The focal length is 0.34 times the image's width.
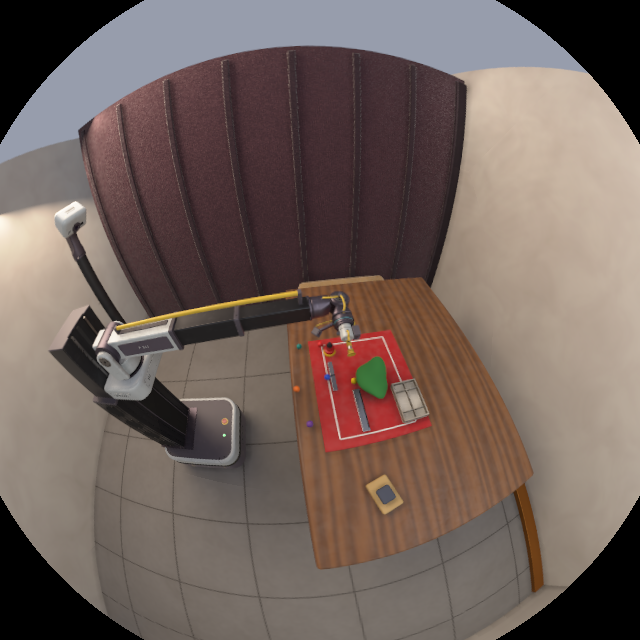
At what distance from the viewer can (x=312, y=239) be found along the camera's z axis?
1.752 meters

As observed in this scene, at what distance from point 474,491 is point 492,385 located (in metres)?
0.511

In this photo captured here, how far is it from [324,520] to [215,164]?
6.655 ft

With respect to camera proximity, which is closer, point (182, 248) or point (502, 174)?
point (502, 174)

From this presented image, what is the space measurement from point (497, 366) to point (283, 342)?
1929 millimetres

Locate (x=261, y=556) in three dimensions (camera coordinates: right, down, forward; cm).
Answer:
(-36.9, 149.2, 76.8)

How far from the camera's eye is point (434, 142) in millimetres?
1201

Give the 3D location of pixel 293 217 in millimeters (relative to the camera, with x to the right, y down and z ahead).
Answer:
(-208, -804, 1591)

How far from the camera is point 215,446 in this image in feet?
3.677

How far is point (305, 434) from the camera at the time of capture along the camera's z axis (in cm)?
72.7

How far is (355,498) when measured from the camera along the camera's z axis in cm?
55.0

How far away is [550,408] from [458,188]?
1.906 metres

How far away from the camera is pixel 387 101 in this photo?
3.188 feet

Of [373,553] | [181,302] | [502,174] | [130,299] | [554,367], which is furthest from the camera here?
[130,299]

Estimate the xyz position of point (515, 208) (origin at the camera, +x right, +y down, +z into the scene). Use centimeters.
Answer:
(133.8, -76.3, 94.0)

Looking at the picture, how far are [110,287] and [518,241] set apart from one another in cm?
381.3

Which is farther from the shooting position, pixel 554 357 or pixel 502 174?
pixel 502 174

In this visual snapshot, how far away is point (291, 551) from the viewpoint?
0.812 metres

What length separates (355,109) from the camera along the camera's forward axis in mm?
1009

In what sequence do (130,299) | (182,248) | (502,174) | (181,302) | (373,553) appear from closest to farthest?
(373,553) < (502,174) < (182,248) < (181,302) < (130,299)

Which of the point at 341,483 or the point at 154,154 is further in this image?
the point at 154,154

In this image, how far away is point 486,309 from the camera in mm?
1459

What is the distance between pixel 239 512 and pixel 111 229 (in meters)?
2.502
